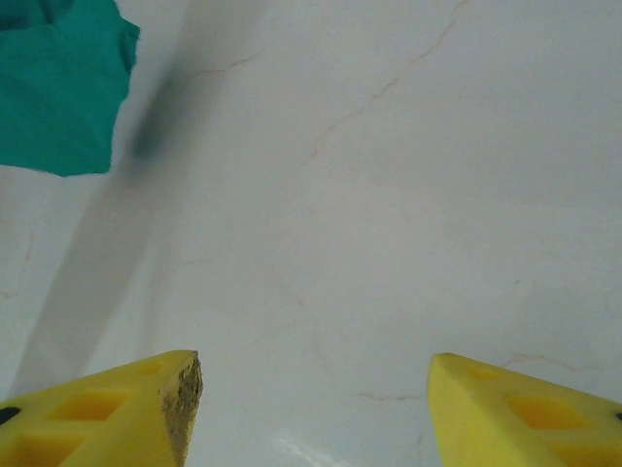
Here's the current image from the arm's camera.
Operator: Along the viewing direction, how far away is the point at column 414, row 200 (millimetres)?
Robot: 211
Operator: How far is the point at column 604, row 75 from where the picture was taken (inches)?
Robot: 7
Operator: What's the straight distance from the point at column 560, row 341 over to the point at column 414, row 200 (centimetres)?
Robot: 9
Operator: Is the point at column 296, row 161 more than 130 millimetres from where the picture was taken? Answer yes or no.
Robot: yes
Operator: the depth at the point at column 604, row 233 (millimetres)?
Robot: 164
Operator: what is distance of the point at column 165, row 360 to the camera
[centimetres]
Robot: 8
